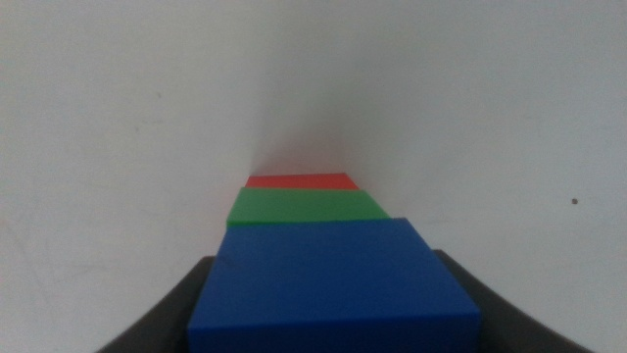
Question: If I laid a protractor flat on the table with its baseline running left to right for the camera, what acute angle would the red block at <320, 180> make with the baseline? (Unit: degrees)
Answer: 1

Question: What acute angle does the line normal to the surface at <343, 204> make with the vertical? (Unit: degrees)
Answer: 75

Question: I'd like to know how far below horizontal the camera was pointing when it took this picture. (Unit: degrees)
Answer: 80

